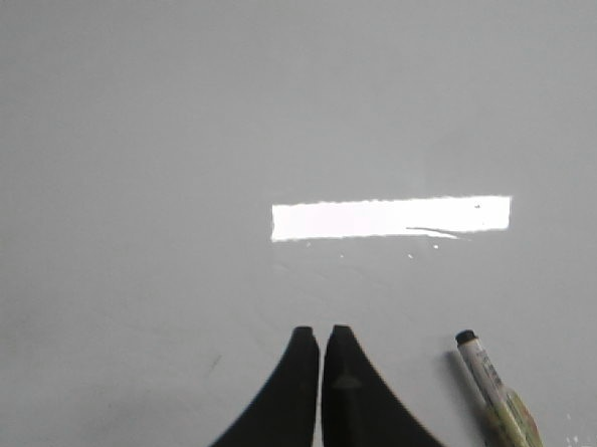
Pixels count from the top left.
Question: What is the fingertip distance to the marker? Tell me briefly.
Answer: 0.249 m away.

